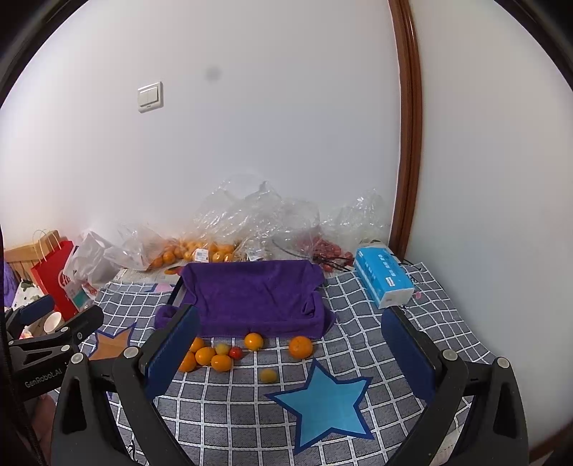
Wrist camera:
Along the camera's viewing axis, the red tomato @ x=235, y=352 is 0.345 meters out.
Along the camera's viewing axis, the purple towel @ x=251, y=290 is 0.507 meters out.
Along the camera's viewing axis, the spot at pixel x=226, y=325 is 0.379 meters out.
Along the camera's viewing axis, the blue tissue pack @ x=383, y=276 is 0.445 meters out.
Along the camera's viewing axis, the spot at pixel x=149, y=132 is 0.509 meters out.
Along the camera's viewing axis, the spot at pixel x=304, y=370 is 0.330 meters out.
